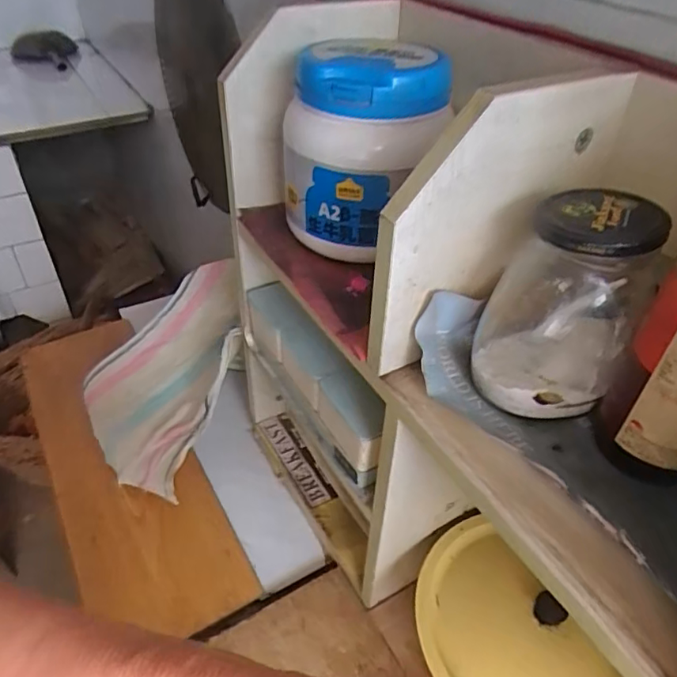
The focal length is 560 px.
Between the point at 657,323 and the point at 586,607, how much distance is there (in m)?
0.15

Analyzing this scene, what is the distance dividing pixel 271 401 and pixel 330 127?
42.5cm

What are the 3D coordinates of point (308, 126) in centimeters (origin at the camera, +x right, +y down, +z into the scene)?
(-2.3, -16.7, 43.8)

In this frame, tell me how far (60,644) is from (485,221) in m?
0.33

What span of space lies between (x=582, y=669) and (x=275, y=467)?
0.41 metres

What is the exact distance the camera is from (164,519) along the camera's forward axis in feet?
2.20

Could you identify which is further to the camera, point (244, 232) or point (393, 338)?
point (244, 232)

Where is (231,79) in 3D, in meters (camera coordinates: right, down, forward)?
(-0.098, -0.236, 0.506)

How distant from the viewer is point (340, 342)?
0.42m

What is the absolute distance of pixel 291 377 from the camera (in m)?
0.57

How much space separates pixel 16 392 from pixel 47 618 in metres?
1.40

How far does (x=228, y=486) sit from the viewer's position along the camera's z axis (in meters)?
0.73

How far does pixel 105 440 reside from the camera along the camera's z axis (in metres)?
0.72

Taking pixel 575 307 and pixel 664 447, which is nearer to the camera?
pixel 664 447

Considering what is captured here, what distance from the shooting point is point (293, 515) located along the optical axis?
2.321ft

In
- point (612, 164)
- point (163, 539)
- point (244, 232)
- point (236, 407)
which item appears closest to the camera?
point (612, 164)

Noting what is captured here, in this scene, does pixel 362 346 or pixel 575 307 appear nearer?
pixel 575 307

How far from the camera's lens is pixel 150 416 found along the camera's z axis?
732mm

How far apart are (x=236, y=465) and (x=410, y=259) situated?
1.611ft

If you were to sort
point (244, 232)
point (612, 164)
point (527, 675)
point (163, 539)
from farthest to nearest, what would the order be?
point (163, 539) > point (244, 232) > point (527, 675) > point (612, 164)

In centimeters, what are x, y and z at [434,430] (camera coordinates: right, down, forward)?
(6.3, 6.0, 36.3)

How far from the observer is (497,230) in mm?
374

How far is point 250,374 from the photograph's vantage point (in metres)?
0.72
